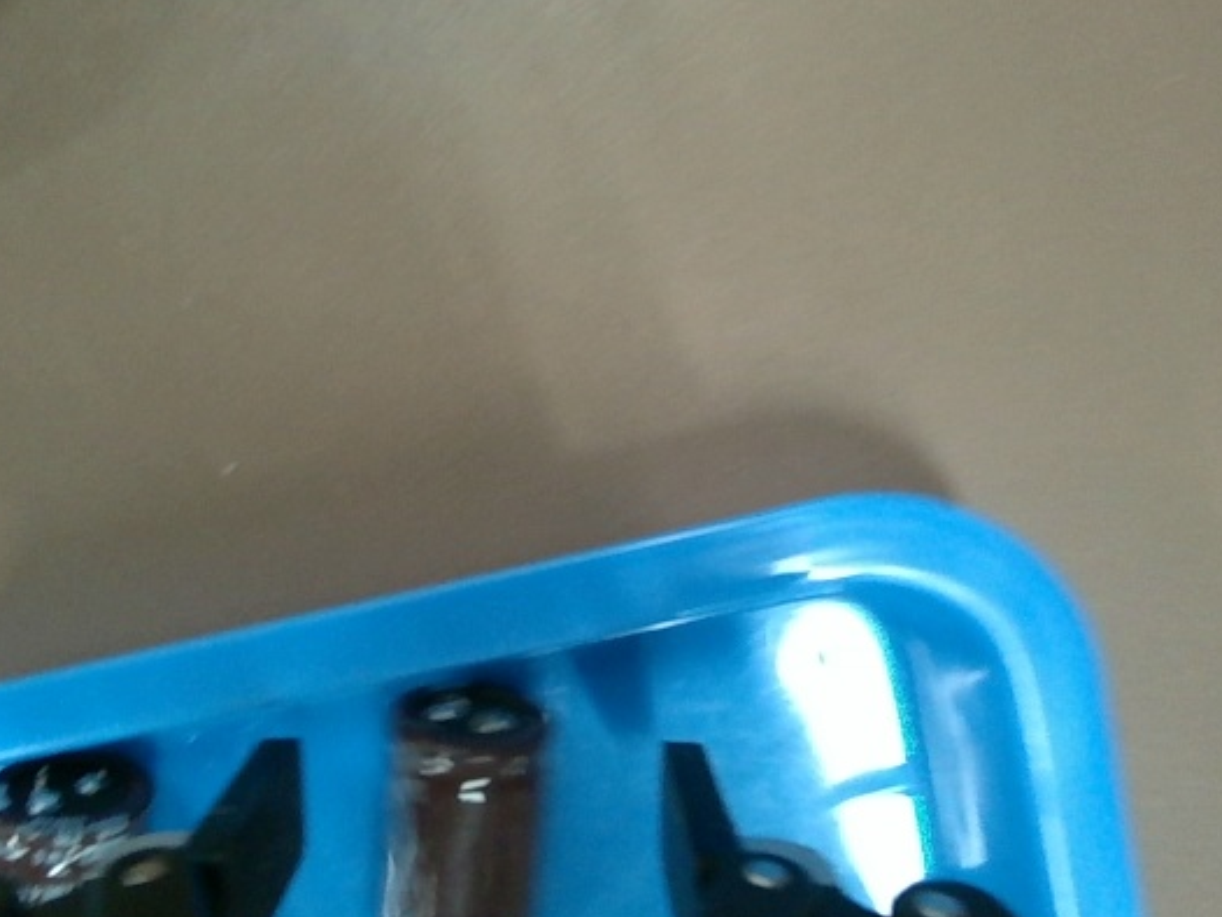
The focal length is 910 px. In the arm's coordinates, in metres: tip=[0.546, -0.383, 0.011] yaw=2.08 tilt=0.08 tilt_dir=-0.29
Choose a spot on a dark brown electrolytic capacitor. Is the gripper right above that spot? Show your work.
Dark brown electrolytic capacitor: pixel (464, 859)
Going straight down, the gripper lands at: (479, 814)
Gap right in the image ≈ -0.001 m
Gap up in the image ≈ -0.003 m
Image right, in the arm's axes = (cos(yaw), sin(yaw)) = (cos(2.08), sin(2.08)) = (-0.487, 0.873)
Image up, in the arm's axes = (-sin(yaw), cos(yaw)) = (-0.873, -0.487)
Move = gap right · image right + gap up · image up = -0.001 · (-0.487, 0.873) + (-0.003) · (-0.873, -0.487) = (0.003, 0.001) m
Goal = tip + move = (0.546, -0.383) + (0.003, 0.001) = (0.549, -0.382) m
Length of the move = √(0.003² + 0.001²) = 0.003 m
Lined up (within 0.02 m)? 0.003 < 0.02, so yes
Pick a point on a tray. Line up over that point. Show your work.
Tray: pixel (715, 566)
Going straight down, the gripper lands at: (479, 814)
Gap right in the image ≈ 0.041 m
Gap up in the image ≈ 0.051 m
Image right, in the arm's axes = (cos(yaw), sin(yaw)) = (cos(2.08), sin(2.08)) = (-0.487, 0.873)
Image up, in the arm's axes = (-sin(yaw), cos(yaw)) = (-0.873, -0.487)
Move = gap right · image right + gap up · image up = 0.041 · (-0.487, 0.873) + 0.051 · (-0.873, -0.487) = (-0.064, 0.011) m
Goal = tip + move = (0.546, -0.383) + (-0.064, 0.011) = (0.482, -0.372) m
Length of the move = √((-0.064)² + 0.011²) = 0.065 m
Lined up to begin with (within 0.02 m)? 0.065 ≥ 0.02, so no
